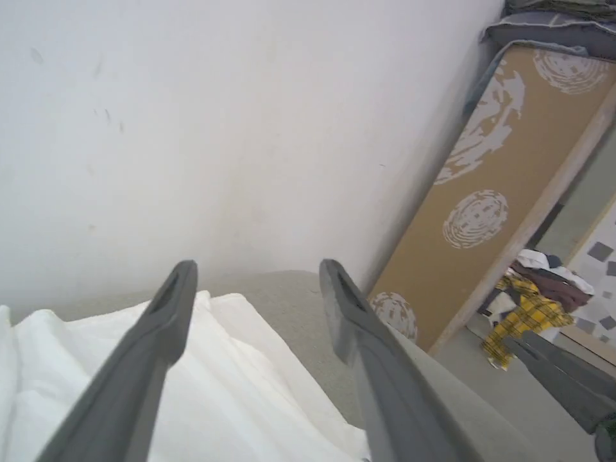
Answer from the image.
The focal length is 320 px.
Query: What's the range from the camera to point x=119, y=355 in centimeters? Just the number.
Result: 6.3
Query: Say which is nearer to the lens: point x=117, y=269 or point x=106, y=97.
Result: point x=106, y=97
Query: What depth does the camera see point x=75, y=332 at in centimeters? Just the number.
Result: 30.5
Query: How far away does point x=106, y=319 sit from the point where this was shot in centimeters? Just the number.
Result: 33.7
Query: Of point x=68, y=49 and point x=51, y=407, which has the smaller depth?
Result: point x=51, y=407
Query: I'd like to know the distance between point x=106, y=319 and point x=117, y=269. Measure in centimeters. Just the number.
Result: 15.0
